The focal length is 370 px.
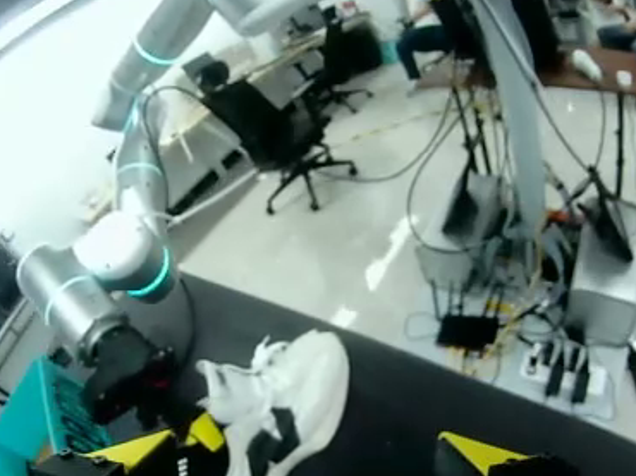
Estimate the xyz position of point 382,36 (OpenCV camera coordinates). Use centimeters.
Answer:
(85.7, -274.2, 431.1)

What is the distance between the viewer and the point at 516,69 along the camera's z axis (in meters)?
0.69

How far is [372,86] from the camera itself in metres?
3.81

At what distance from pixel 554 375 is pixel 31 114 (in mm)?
3625

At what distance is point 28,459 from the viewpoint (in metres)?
0.56

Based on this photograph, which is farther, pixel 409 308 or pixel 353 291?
pixel 353 291

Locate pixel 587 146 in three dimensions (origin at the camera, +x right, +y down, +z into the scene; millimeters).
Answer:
(1664, -652, 1773)

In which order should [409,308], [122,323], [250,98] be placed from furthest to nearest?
1. [250,98]
2. [409,308]
3. [122,323]

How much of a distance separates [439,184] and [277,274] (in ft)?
3.39

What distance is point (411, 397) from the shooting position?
379 mm

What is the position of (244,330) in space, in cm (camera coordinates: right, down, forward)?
(-12.4, 15.5, 59.1)

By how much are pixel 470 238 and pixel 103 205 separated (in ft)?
7.75

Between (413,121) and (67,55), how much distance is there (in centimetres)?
298.8

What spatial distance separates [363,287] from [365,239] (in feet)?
1.11

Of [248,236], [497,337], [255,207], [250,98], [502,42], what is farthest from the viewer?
[255,207]

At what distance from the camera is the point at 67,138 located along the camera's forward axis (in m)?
2.47

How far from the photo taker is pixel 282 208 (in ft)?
8.23

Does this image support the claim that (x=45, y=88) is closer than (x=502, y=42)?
No

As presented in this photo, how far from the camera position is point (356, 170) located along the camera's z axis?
243.5 cm

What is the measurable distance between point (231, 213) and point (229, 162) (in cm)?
110.1

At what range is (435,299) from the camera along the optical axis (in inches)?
47.81

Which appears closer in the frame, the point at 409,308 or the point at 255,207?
the point at 409,308

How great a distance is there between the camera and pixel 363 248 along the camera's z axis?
1817 millimetres
